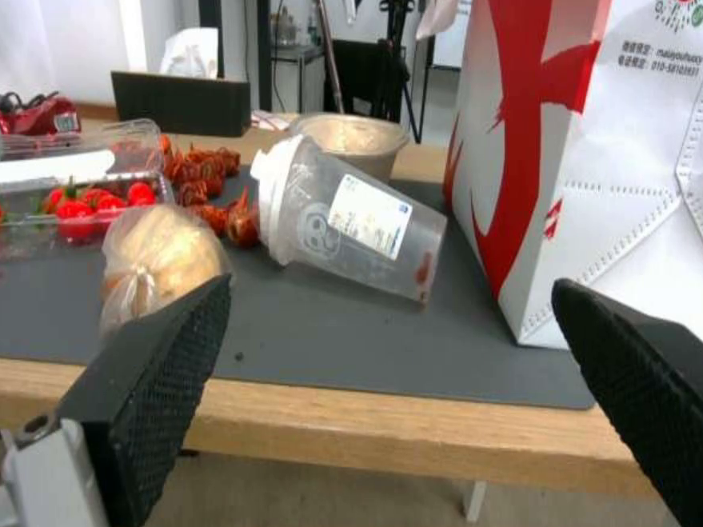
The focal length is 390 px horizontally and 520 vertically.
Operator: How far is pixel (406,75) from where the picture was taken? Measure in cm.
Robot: 202.1cm
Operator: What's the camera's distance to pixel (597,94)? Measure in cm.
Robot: 23.2cm
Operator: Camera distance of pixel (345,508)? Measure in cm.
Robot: 107.9cm
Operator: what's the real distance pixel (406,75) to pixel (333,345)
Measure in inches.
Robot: 76.1in
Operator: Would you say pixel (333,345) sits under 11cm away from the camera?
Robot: no
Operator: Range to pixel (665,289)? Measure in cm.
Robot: 26.8cm
